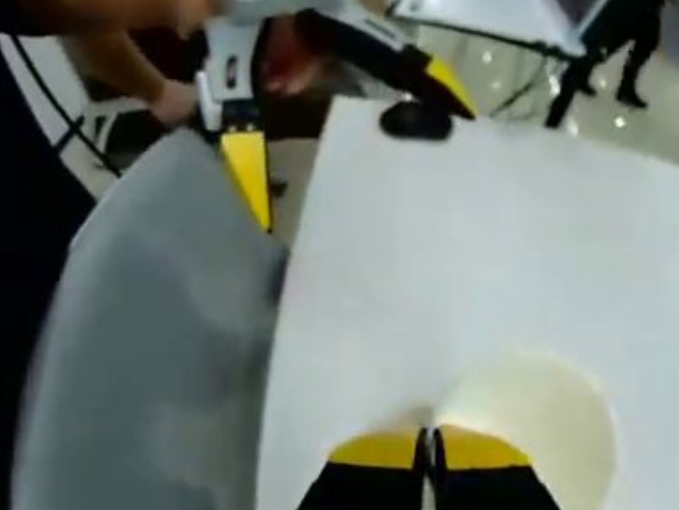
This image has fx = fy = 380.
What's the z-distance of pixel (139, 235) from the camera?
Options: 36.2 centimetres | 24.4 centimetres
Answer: 24.4 centimetres
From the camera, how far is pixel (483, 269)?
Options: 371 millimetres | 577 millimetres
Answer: 371 millimetres
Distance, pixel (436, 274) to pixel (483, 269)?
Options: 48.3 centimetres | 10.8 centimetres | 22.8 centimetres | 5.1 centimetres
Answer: 5.1 centimetres
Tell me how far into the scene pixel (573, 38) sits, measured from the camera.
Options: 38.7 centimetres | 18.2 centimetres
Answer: 38.7 centimetres
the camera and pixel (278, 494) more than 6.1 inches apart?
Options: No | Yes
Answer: Yes
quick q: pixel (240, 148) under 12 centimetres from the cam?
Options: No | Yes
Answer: No
